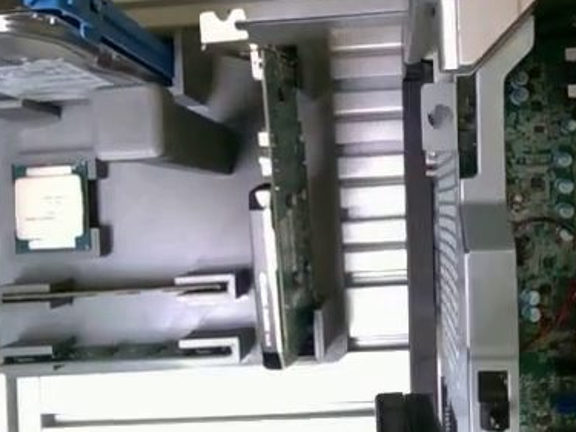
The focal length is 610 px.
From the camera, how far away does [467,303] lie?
7.65 inches

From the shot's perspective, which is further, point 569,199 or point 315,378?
point 315,378

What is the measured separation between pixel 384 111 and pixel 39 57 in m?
0.19

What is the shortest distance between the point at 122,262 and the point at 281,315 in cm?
13.5

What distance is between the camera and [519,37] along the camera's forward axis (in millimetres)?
204

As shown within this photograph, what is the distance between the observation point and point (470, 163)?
0.21 m

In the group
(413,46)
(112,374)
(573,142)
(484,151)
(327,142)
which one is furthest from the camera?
(112,374)

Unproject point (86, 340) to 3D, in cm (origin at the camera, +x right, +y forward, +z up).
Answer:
(-12.3, 39.4, -7.7)

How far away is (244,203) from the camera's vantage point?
0.38m

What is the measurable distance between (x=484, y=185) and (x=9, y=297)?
0.966 ft

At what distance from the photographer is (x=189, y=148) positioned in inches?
11.08

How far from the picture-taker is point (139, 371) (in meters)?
0.39

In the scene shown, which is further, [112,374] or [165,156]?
[112,374]

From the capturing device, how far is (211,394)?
0.39 metres

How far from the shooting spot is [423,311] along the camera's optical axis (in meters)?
0.35

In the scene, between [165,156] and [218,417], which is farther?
[218,417]

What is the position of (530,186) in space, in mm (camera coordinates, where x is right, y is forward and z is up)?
(139, 333, 17)

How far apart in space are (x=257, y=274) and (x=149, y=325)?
0.386 feet

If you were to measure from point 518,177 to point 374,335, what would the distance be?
128 millimetres

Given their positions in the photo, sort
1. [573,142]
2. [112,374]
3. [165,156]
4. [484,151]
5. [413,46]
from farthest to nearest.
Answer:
[112,374] > [573,142] > [413,46] > [165,156] > [484,151]

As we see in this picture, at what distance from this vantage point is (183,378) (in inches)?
15.31

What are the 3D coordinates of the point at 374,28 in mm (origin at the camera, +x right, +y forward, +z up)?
(53, 366, 116)

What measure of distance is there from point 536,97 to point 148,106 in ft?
0.72
